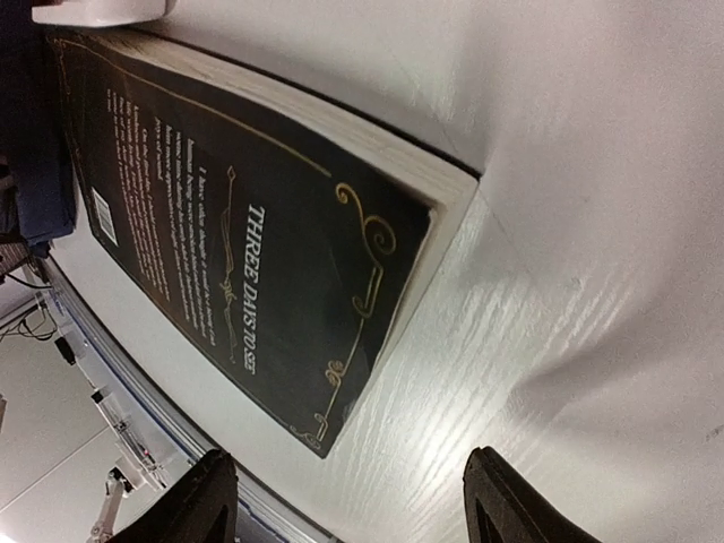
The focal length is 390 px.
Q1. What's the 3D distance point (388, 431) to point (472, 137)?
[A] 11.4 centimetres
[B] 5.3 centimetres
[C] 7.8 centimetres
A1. [A]

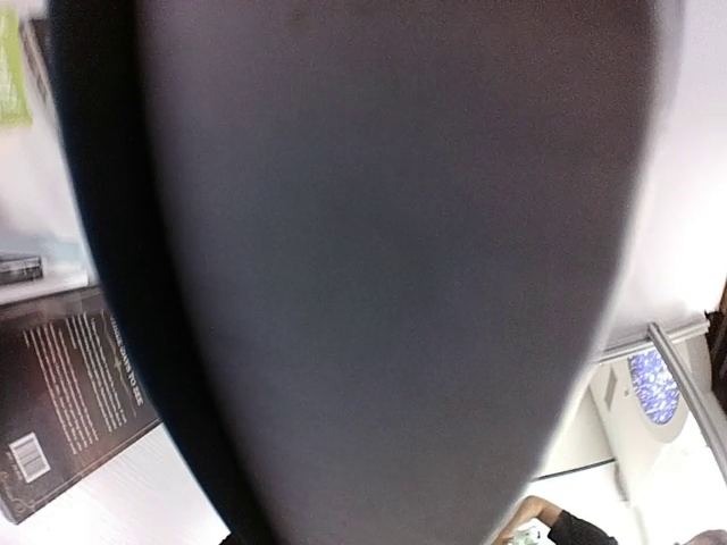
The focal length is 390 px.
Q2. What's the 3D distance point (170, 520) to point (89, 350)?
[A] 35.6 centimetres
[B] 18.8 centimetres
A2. [B]

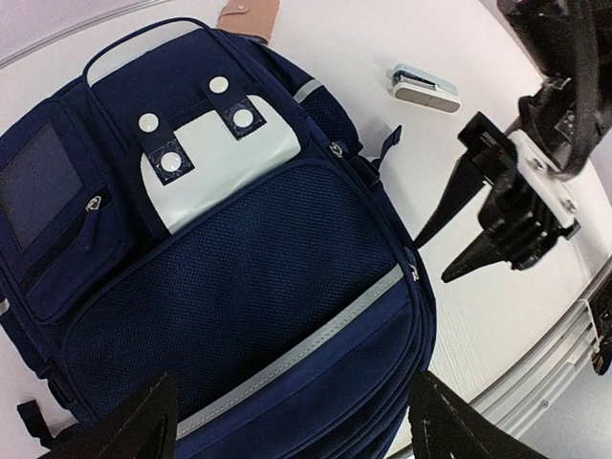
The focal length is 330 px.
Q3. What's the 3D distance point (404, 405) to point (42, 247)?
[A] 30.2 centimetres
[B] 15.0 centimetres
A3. [A]

